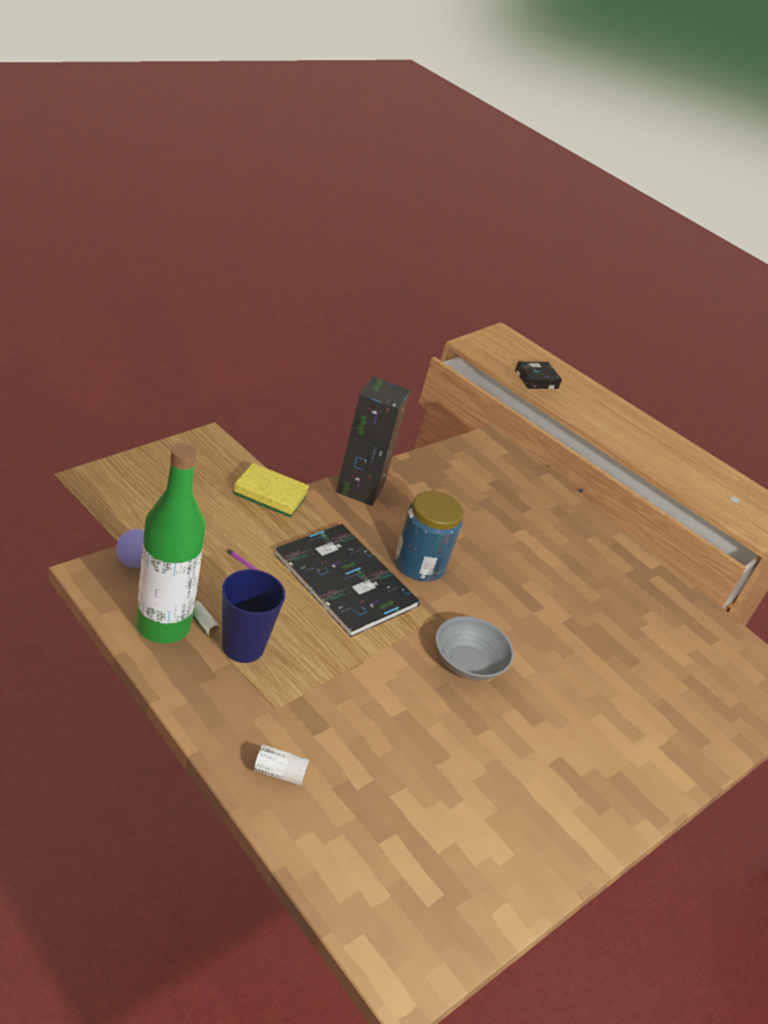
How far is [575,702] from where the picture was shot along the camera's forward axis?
4.782ft

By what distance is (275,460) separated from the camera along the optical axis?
3.17 metres

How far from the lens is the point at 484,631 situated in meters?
1.49

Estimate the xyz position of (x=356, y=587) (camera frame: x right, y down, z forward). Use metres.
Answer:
(-0.041, 0.114, 1.521)

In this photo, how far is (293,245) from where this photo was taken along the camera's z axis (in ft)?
14.31

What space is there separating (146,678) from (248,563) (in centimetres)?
26.4

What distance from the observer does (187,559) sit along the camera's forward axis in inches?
50.52

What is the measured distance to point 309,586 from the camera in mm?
1506

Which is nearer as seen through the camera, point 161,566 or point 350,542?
point 161,566

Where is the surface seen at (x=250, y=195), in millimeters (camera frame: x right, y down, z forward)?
(-618, -1464, 4664)

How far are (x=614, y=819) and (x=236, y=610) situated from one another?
561mm

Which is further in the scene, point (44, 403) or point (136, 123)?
point (136, 123)

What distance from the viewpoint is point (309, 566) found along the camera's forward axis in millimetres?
1534

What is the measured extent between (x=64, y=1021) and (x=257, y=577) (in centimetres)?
99.4

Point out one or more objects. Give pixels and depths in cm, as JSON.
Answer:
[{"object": "ball", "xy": [131, 548], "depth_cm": 143.0}, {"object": "box", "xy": [372, 440], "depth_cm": 162.6}]

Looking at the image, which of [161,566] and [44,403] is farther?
[44,403]

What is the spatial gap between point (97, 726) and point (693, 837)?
1416mm

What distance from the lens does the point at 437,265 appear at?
452.7 cm
